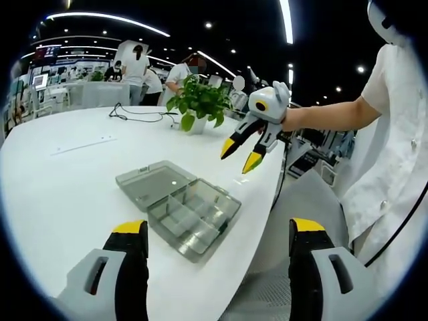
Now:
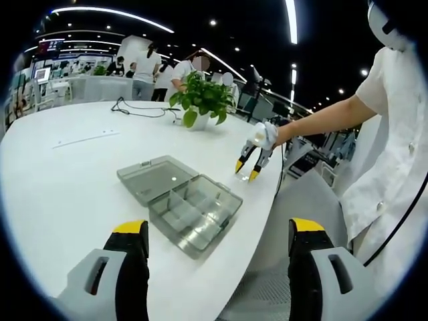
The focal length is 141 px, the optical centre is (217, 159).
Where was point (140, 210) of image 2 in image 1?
[139, 214]
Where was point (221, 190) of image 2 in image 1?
[220, 194]
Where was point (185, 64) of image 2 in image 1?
[181, 67]
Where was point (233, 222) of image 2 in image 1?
[231, 225]
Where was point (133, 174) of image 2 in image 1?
[131, 180]
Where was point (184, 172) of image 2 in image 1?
[183, 176]
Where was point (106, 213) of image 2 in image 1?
[106, 219]
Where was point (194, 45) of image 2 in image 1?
[190, 48]
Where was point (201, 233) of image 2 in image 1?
[200, 237]
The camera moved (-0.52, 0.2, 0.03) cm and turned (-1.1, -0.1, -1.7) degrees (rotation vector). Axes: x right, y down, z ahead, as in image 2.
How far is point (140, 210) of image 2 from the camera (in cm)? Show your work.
In image 1: (139, 214)
Lens distortion: too large to triangulate
Estimated depth ≈ 22.5 cm
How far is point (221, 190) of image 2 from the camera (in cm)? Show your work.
In image 1: (220, 194)
Lens distortion: small
With the camera's turn undone = (220, 194) rotated by (1.1, 0.1, 1.7) degrees = (219, 191)
Disparity in x = 219 − 221 = -2 px, too small to triangulate
Estimated depth ≈ 31.1 cm
